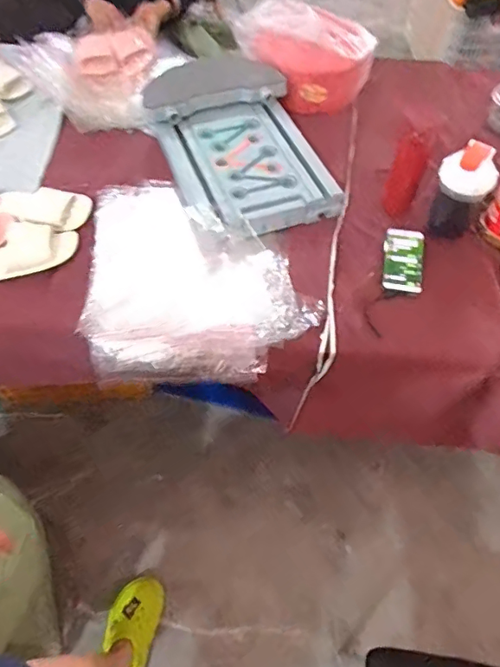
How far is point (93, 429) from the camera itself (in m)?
1.545

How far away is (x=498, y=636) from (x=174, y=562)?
91.6 centimetres

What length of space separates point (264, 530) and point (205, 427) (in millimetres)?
347

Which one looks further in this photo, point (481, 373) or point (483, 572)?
point (483, 572)

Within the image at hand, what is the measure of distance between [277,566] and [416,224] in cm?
100.5

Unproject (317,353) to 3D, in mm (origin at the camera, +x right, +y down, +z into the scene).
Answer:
(124, 37, 925)

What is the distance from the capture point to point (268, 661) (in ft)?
4.187

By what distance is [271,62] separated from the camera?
47.74 inches

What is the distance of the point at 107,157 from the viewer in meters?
1.125

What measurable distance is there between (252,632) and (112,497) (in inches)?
21.45

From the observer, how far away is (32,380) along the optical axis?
1.022m

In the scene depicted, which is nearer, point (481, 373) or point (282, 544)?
point (481, 373)

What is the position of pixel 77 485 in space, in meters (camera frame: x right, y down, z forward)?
(-0.521, 0.458, 1.527)

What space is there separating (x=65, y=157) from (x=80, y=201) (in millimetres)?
194

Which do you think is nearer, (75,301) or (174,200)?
(75,301)

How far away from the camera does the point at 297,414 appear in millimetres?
1054

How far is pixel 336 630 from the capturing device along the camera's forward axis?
4.273 feet

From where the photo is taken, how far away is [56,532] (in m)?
1.498

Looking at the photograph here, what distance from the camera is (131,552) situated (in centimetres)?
136.1

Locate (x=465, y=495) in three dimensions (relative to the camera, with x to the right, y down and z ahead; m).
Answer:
(0.641, 0.479, 1.502)

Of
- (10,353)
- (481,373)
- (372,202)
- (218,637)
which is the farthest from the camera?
(218,637)

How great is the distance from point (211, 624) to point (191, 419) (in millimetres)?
552

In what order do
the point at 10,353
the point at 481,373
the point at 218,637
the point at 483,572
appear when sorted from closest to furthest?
the point at 481,373
the point at 10,353
the point at 218,637
the point at 483,572
